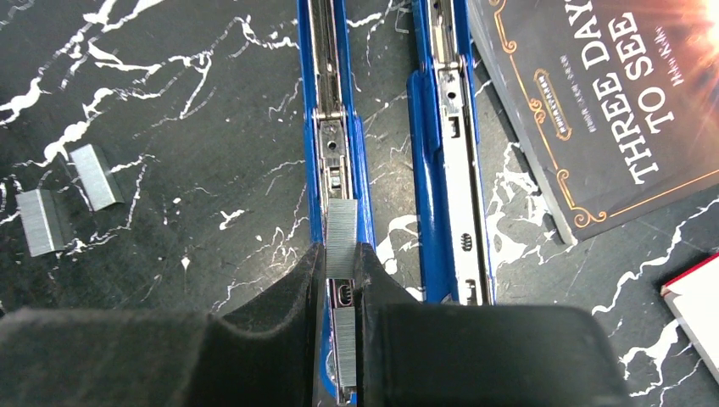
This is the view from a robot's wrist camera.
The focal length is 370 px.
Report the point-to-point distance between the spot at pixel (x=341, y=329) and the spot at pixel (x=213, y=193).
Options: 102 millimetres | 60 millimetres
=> 102 millimetres
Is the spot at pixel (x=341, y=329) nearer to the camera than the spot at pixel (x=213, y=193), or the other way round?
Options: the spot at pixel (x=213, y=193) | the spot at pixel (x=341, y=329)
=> the spot at pixel (x=341, y=329)
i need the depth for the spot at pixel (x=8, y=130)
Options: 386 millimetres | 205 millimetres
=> 205 millimetres
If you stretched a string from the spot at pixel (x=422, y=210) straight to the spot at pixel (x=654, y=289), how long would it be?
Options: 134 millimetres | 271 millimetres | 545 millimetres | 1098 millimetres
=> 134 millimetres
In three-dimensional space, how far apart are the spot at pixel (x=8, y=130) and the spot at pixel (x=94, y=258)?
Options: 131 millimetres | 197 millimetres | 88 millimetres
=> 88 millimetres
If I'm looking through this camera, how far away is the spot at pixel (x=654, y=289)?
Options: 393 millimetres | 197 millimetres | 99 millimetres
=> 197 millimetres
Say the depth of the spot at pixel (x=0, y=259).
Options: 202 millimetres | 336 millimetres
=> 202 millimetres
